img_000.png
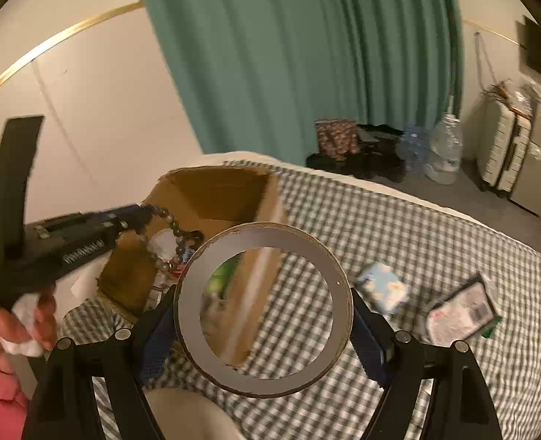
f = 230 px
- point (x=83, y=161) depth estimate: 38.2 cm.
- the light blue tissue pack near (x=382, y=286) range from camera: 29.1 cm.
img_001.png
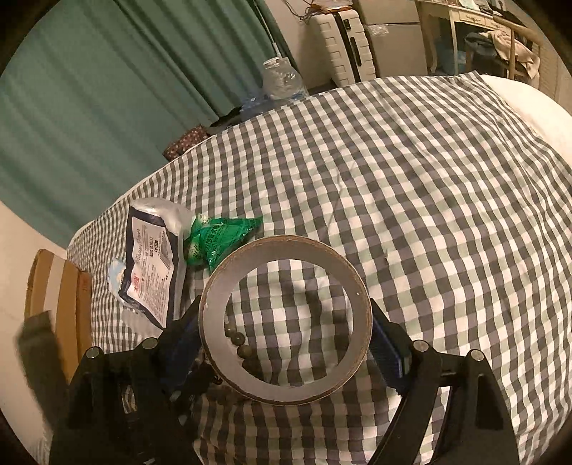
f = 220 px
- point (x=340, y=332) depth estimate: 13.7 cm.
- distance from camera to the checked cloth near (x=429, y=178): 15.5 cm.
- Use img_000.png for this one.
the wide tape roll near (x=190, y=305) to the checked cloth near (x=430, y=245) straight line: 38.8 cm.
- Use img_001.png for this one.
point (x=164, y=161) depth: 117.7 cm.
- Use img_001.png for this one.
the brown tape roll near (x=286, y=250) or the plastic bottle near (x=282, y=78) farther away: The plastic bottle.
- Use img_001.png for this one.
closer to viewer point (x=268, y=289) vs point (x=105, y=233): Point (x=268, y=289).
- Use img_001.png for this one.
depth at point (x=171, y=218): 17.3 cm.
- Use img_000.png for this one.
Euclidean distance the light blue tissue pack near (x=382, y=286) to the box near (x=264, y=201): 20.7 cm.
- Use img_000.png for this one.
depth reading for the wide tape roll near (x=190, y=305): 9.3 cm.
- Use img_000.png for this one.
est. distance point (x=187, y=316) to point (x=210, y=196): 34.9 cm.
